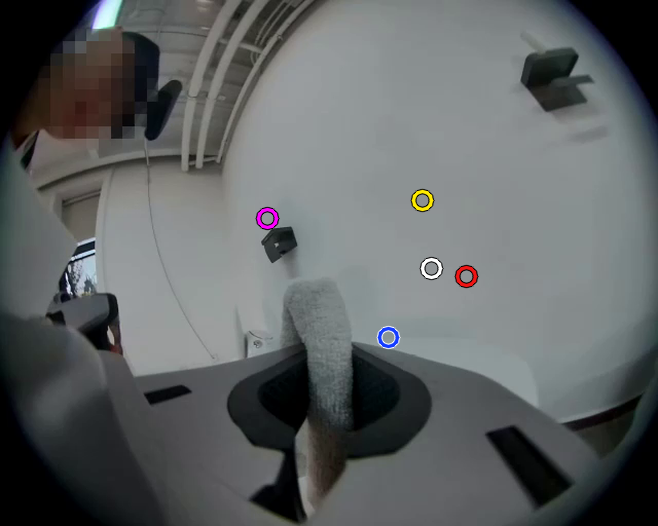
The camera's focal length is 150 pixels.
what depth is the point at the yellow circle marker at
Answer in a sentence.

The point at the yellow circle marker sits about 38.7 centimeters away.

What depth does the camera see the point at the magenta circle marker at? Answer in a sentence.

It's roughly 102.8 centimeters from the lens.

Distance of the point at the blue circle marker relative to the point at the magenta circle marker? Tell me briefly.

About 102.1 centimeters.

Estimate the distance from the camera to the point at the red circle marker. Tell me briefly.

About 34.4 centimeters from the camera.

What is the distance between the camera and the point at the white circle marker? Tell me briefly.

Maybe 40.9 centimeters.

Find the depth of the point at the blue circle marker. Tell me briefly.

Estimated at 56.2 centimeters.

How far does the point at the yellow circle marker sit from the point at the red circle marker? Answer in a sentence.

It's about 24.6 centimeters.

